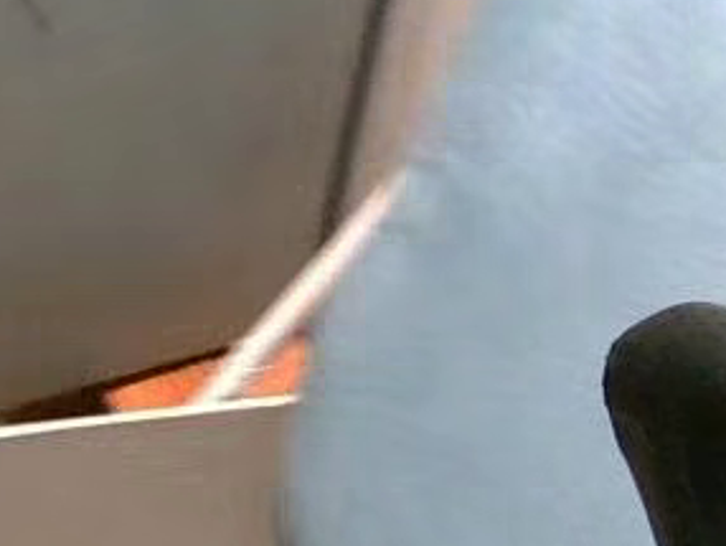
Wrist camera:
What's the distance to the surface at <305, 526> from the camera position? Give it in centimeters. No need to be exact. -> 52 cm
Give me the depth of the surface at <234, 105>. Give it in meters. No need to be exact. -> 0.75 m
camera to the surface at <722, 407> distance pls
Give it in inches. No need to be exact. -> 3 in
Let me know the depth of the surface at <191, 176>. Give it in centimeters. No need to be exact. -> 76 cm
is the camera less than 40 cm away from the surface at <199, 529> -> No
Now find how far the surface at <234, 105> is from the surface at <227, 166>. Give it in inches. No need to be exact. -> 2 in
